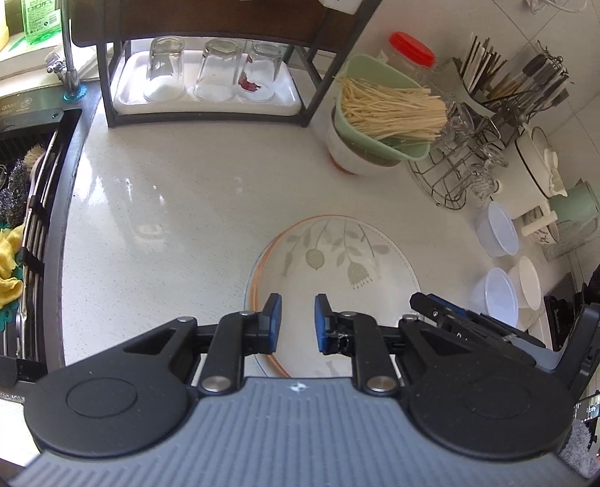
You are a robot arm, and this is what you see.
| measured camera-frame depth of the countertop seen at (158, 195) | 28.9 cm. |
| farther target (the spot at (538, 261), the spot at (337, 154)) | The spot at (538, 261). |
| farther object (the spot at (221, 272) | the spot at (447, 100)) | The spot at (447, 100). |
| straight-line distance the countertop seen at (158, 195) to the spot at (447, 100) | 50.1 cm. |
